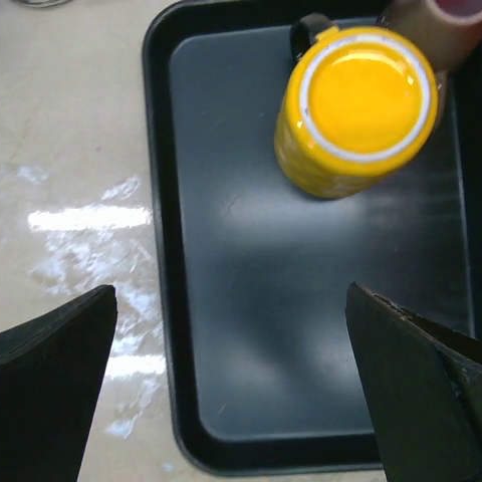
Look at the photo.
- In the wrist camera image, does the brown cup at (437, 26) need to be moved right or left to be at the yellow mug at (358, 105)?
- left
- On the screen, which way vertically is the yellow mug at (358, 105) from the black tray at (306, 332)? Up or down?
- up
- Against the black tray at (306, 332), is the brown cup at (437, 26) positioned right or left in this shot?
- right
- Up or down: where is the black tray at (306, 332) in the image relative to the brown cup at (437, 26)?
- down
